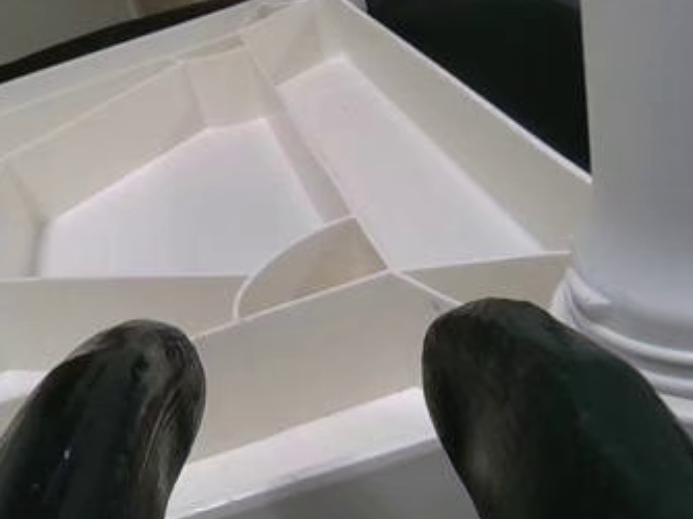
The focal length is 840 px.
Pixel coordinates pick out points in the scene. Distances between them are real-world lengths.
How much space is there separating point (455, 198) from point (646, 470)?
0.192 m

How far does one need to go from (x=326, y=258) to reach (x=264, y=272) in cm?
1.6

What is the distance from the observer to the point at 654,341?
0.136 meters

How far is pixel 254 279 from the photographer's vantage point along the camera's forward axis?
0.185 m

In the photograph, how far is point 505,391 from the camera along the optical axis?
83mm

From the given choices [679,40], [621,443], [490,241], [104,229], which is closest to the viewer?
[621,443]

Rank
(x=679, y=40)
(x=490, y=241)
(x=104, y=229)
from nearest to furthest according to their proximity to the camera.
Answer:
(x=679, y=40) → (x=490, y=241) → (x=104, y=229)

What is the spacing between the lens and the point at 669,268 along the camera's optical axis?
13.3 centimetres

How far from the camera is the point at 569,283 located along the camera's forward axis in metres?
0.150

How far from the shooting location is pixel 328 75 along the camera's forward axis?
386mm

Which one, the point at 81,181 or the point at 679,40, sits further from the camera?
the point at 81,181

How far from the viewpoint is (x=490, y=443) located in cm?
8.5

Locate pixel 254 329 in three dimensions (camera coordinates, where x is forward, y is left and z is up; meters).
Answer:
(0.159, 0.018, -0.013)

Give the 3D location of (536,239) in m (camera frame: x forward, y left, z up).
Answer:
(0.220, -0.047, 0.005)

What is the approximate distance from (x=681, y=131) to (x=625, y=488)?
0.071 m

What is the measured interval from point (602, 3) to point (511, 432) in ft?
0.227

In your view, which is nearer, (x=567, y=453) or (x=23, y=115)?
(x=567, y=453)

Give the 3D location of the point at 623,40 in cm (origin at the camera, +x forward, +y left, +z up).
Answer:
(12.1, -3.8, 3.0)

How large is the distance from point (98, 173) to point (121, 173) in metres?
0.010

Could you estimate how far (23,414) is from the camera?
73 millimetres

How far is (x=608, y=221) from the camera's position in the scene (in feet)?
0.452

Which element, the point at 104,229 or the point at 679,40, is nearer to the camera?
the point at 679,40

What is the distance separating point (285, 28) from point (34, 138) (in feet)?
0.410
